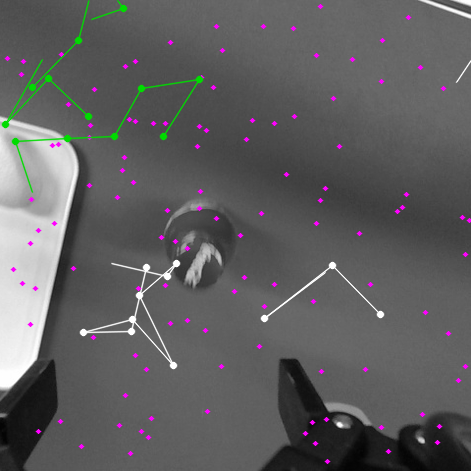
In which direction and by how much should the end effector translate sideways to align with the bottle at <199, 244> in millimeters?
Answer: Right: 16 millimetres
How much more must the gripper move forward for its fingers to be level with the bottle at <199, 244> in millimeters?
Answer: Around 49 millimetres
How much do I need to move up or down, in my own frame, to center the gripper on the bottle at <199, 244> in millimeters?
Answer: Up: 43 millimetres
